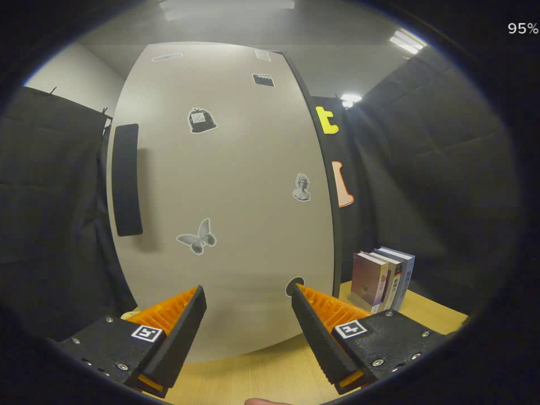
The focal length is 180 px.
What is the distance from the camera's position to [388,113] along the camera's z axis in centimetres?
92.8

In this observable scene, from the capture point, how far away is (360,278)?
0.52 metres

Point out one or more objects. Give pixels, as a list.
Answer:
- pale grey cabinet door [234,185]
- light wooden table [268,371]

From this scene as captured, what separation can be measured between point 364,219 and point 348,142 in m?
0.61

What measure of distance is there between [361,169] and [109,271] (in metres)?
1.69

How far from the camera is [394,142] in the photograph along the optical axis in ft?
3.17

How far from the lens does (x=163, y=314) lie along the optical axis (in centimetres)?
8.5

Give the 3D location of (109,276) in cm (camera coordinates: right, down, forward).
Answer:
(-85.0, 45.5, 63.0)

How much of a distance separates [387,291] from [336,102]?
60.43 inches

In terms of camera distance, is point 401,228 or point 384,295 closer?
point 384,295

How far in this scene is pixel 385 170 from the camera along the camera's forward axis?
3.461 feet

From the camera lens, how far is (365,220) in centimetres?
104.6

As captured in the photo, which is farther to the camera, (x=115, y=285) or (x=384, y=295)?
(x=115, y=285)

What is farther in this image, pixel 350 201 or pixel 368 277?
pixel 350 201

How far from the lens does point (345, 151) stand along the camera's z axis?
3.727 feet

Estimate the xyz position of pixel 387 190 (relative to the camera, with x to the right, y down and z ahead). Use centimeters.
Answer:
(77.4, -9.4, 102.9)

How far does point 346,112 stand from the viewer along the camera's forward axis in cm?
124.9

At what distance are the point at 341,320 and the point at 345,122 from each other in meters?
1.47
